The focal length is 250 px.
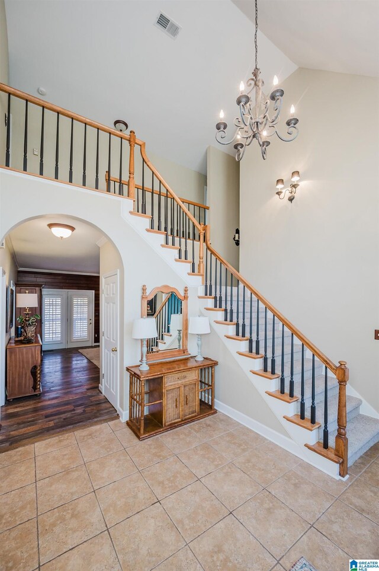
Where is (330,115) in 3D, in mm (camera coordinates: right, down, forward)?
(2081, -2515, 3688)

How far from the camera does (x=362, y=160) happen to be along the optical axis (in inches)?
131

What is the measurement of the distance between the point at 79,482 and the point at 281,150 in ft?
17.4

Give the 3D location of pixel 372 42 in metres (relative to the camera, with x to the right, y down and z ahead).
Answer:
(2.11, -2.81, 2.88)

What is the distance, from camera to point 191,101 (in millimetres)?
4898

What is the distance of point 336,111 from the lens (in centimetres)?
362

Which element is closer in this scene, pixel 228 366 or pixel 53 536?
pixel 53 536

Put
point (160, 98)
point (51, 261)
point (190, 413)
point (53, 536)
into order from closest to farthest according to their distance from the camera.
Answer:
point (53, 536)
point (190, 413)
point (160, 98)
point (51, 261)

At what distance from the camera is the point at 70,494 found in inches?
79.8

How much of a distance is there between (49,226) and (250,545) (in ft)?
14.9

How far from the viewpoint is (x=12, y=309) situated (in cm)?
551

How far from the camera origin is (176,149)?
575 cm

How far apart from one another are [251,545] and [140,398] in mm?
1684

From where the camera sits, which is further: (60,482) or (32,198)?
(32,198)

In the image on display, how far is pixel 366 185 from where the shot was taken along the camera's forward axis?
3.27 metres

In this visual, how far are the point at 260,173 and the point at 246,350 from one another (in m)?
3.38

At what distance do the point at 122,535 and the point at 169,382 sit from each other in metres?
1.50

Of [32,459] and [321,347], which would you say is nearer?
[32,459]

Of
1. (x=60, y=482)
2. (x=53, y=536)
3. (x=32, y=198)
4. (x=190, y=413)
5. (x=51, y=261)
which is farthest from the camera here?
(x=51, y=261)

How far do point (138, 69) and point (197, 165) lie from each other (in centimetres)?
237

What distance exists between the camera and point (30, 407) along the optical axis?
375cm

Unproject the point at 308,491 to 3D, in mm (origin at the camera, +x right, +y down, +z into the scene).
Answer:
(997, 1725, 2092)

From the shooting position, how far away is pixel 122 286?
10.7 ft
